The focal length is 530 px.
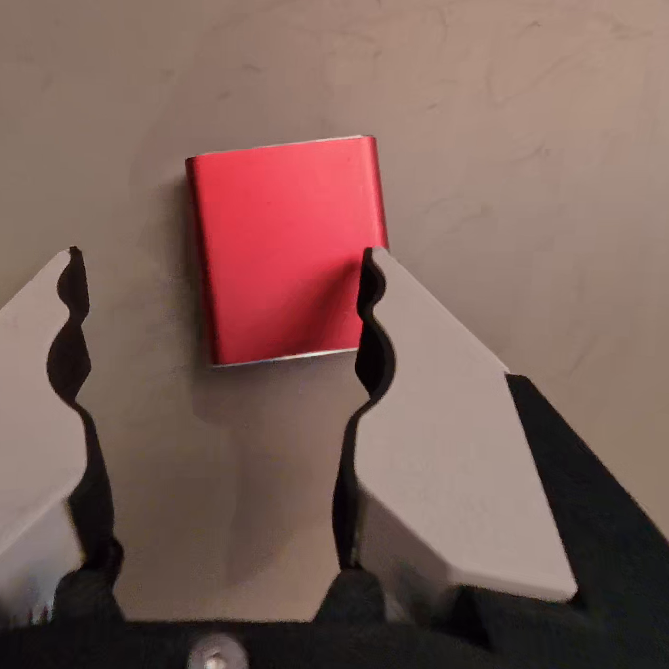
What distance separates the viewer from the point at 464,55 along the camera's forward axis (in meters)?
0.187

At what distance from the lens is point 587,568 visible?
2.82 inches

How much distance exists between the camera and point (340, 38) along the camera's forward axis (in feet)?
0.577

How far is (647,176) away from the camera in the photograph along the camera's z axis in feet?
0.673

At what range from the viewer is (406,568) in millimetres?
73

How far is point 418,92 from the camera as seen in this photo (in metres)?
0.184

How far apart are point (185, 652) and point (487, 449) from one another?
0.051 meters

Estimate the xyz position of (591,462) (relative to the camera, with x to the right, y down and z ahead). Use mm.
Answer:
(34, 17, 86)

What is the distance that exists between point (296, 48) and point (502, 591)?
16.7 cm

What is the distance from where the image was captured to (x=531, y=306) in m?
0.199

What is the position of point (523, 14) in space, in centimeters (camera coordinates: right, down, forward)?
(6.1, -11.0, 19.0)

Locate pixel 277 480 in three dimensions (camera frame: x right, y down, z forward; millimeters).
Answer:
(-22, 49, 182)

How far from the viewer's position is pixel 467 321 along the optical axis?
0.194 metres

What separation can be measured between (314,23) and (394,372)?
0.449 ft

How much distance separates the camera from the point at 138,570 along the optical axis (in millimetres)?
173
